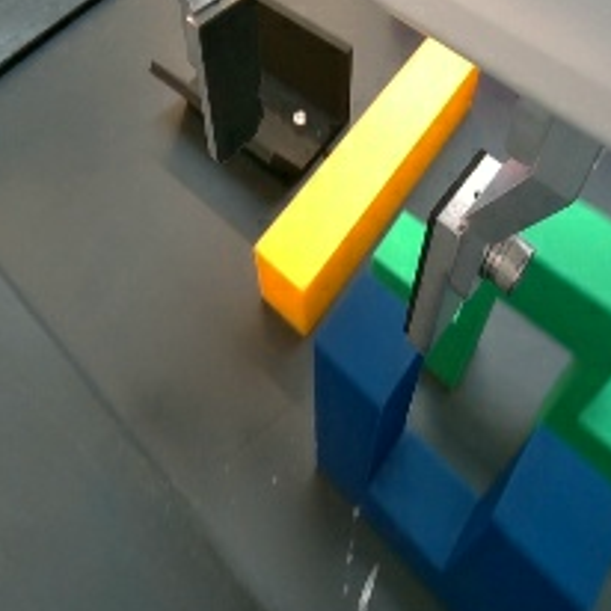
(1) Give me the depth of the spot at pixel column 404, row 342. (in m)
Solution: 0.161 m
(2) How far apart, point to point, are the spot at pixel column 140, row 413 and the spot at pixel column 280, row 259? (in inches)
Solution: 4.1 in
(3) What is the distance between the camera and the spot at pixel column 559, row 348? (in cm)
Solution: 26.9 cm
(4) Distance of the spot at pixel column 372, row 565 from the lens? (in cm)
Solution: 22.5 cm
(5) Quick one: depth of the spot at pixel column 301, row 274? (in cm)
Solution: 25.2 cm
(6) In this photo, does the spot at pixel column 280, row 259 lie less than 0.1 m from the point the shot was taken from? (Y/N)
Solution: N
